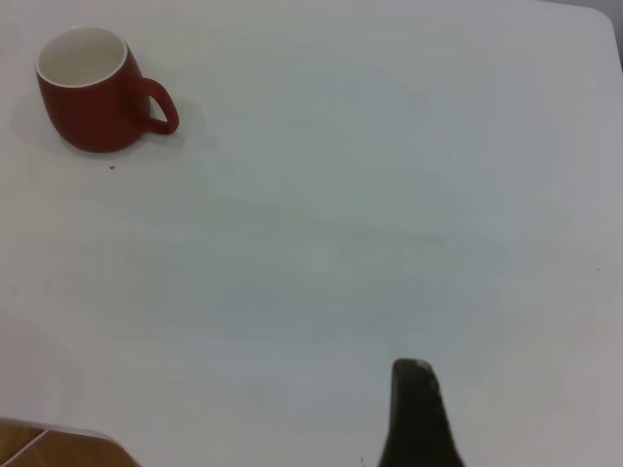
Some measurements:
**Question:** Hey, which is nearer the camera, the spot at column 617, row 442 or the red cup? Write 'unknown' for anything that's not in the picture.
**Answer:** The nearer one is the spot at column 617, row 442.

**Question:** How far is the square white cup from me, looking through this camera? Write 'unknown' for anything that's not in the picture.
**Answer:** unknown

